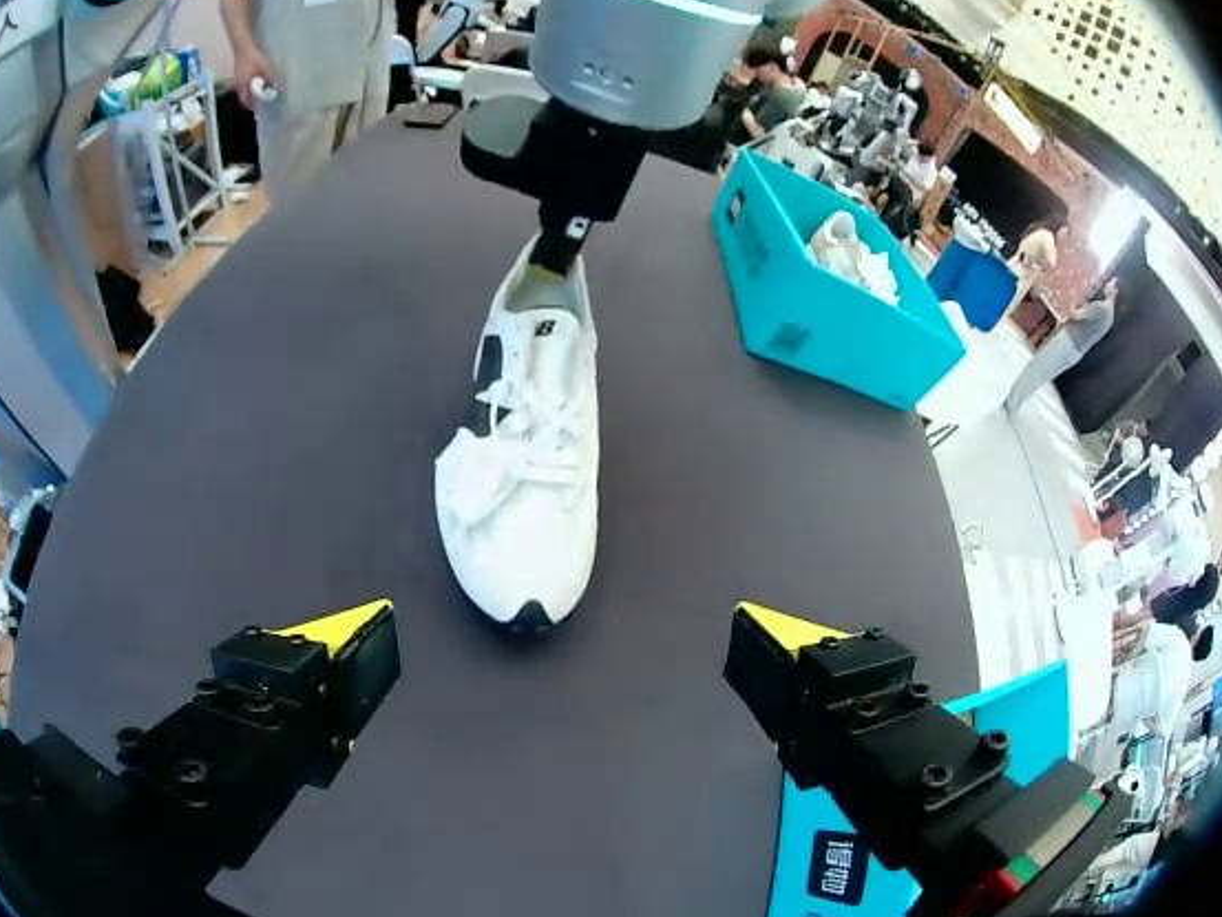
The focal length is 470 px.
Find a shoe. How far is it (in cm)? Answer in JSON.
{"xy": [518, 471], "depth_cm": 27.1}
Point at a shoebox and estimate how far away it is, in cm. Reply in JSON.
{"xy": [807, 319], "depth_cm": 45.5}
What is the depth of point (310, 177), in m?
0.540
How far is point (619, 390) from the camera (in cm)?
42.9
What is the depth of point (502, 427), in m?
0.286
